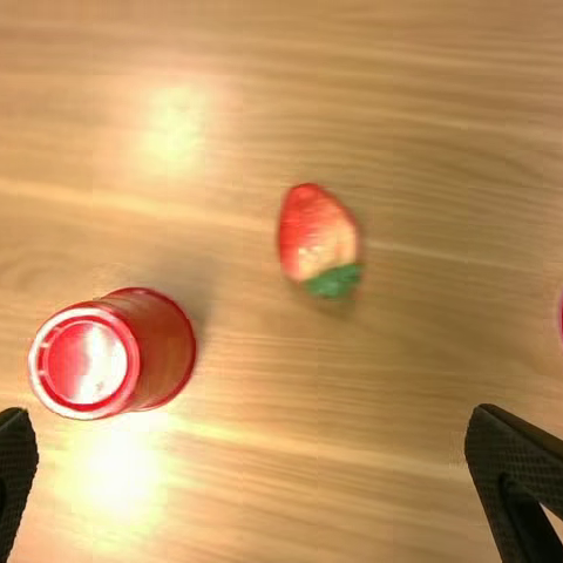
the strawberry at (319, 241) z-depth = 0.31 m
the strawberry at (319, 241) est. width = 0.06 m
